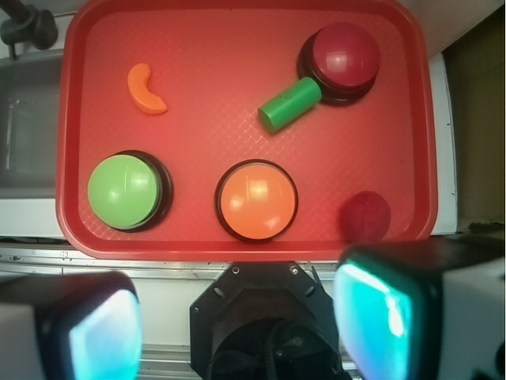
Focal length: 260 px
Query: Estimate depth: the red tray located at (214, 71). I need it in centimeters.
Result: approximately 29.6 centimeters
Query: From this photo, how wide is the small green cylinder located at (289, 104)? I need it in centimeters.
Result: approximately 3.0 centimeters
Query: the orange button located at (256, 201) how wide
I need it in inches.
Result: approximately 3.2 inches
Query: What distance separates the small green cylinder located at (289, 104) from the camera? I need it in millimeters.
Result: approximately 269 millimeters
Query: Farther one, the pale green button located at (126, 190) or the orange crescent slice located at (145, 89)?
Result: the orange crescent slice
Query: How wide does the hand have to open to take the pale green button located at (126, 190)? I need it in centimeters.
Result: approximately 7.2 centimeters
